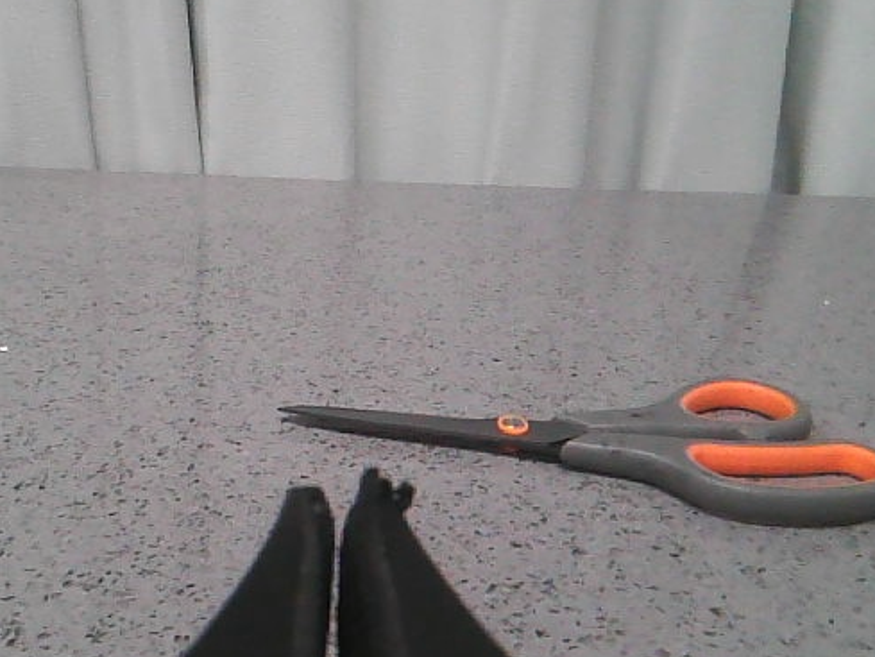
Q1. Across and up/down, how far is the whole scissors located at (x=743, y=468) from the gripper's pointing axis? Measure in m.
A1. Right: 0.135 m, then down: 0.083 m.

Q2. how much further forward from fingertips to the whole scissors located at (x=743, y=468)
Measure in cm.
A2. About 15.5 cm.

